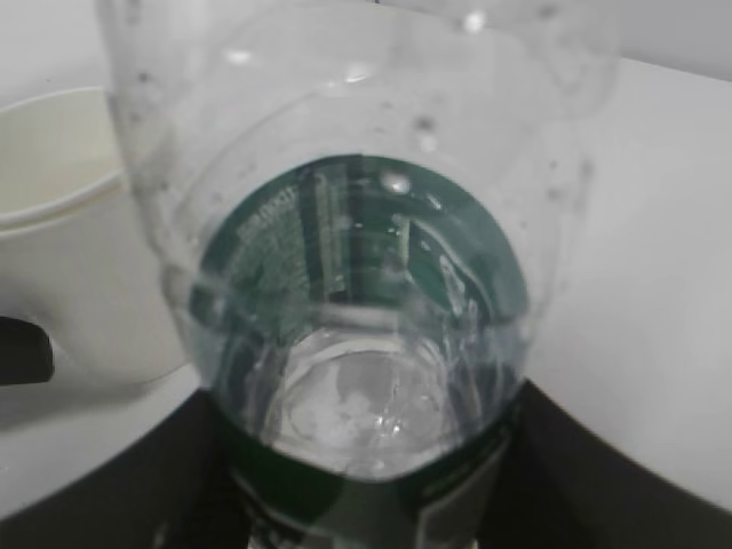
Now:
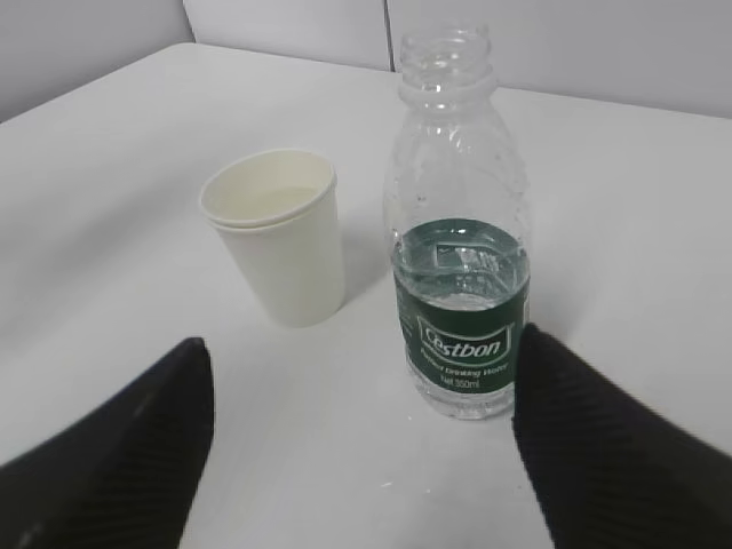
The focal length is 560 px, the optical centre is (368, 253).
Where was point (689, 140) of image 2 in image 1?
out of view
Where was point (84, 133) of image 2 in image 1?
out of view
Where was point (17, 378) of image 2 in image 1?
out of view
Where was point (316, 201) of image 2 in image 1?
[109, 190]
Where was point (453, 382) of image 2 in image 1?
out of view
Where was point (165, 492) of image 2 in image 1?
on the gripper
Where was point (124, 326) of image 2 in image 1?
out of view
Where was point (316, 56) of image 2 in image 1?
out of view
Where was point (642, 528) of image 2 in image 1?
on the gripper
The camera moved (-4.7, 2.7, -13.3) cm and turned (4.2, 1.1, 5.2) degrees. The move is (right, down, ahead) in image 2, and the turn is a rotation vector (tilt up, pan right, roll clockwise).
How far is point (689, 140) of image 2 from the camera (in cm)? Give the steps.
In image 1: out of view, so can't triangulate
Depth ≈ 42.8 cm
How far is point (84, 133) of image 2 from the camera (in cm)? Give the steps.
In image 1: out of view, so can't triangulate
Depth ≈ 65.7 cm
